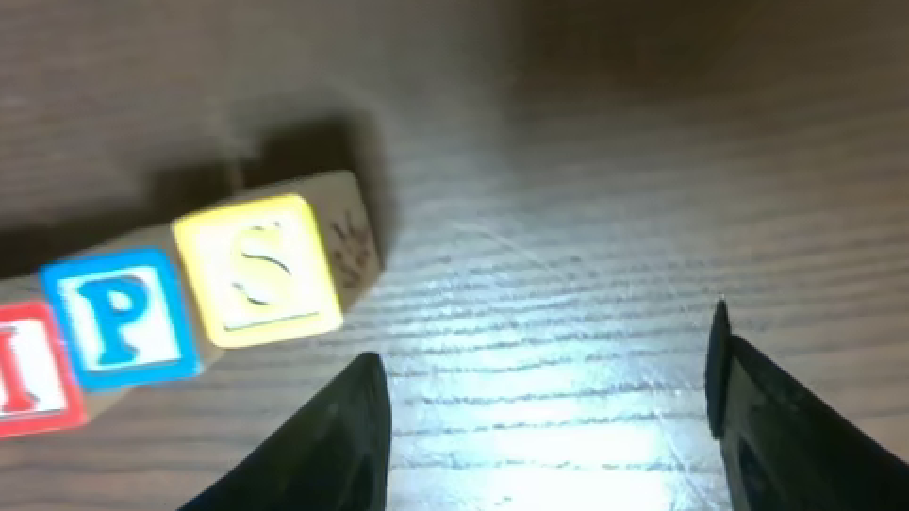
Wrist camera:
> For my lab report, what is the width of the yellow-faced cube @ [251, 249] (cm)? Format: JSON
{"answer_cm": 3.0}
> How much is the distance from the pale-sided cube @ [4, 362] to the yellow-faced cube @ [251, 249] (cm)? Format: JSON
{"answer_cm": 6.5}
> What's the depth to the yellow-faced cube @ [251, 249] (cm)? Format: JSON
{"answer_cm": 12.9}
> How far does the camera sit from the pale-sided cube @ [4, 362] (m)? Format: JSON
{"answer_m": 0.136}
